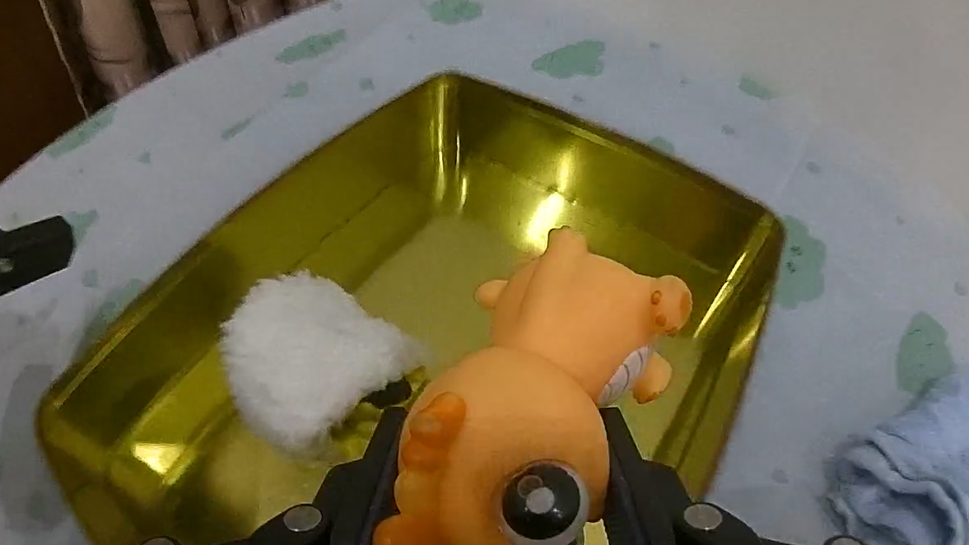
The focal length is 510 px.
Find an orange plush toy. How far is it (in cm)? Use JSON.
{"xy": [502, 450], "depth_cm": 8.0}
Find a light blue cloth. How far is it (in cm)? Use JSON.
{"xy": [891, 510], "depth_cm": 12.6}
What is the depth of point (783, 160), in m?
0.281
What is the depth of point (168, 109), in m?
0.300
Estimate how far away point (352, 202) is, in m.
0.221
